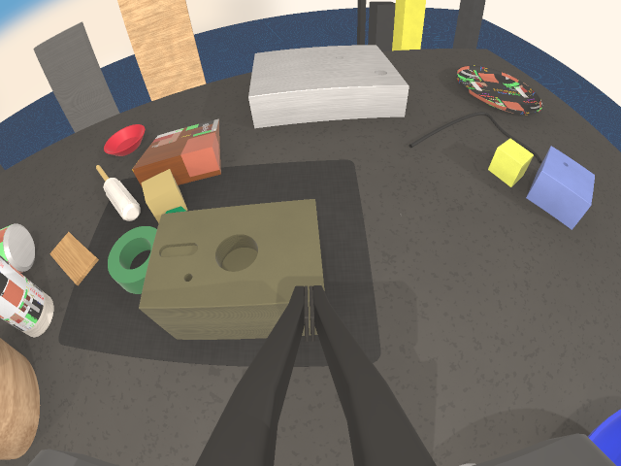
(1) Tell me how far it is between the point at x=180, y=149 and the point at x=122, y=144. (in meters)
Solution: 0.150
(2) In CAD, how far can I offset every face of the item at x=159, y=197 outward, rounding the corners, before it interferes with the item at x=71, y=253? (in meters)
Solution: 0.072
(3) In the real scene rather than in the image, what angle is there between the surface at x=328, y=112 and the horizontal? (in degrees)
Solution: 90
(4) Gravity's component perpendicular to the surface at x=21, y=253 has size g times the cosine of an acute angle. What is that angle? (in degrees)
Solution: 90
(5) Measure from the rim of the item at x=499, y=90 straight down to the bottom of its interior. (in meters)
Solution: 0.012
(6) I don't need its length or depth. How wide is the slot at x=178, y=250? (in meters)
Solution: 0.010
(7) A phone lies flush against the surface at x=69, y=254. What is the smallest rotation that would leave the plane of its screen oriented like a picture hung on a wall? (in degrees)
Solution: 90
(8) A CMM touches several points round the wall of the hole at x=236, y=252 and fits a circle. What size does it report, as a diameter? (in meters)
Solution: 0.027
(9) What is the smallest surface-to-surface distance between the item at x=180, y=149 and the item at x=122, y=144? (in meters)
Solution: 0.017
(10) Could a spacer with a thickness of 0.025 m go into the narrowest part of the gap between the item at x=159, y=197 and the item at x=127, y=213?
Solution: No.
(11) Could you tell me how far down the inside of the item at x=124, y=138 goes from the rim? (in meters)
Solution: 0.013
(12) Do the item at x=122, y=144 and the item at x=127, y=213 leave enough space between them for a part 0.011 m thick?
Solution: Yes.
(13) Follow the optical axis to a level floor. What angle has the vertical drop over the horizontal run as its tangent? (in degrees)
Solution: 53
